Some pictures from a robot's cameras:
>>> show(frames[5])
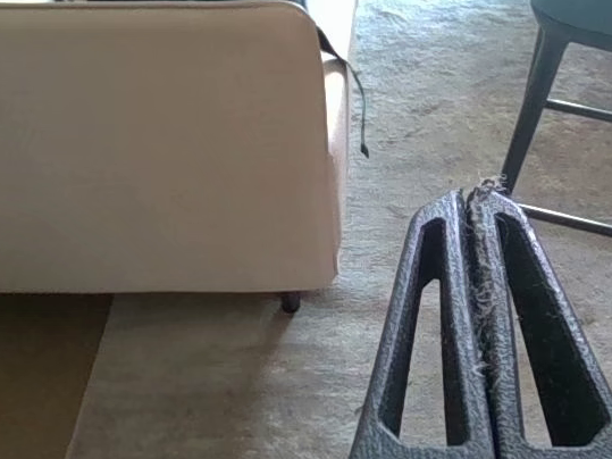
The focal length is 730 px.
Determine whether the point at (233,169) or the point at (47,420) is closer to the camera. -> The point at (233,169).
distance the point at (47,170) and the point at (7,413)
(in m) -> 0.48 m.
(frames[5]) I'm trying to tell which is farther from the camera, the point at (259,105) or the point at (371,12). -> The point at (371,12).
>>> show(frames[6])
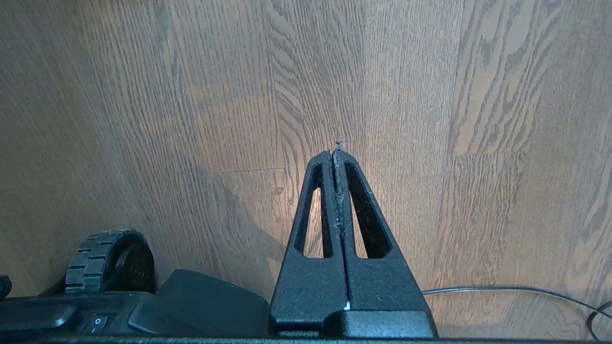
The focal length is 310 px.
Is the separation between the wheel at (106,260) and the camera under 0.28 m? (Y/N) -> N.
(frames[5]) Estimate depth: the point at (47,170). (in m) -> 1.07 m.
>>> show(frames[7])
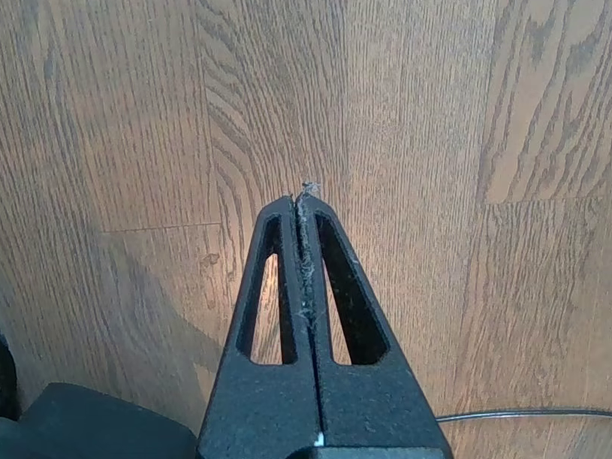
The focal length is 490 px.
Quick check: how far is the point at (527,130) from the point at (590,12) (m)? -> 0.10 m.
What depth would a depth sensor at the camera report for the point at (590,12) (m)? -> 0.43 m.
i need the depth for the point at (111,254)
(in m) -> 0.48 m.
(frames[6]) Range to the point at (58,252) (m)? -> 0.56 m.
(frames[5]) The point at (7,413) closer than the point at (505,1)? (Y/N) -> Y.
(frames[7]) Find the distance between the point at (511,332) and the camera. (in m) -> 0.55 m.
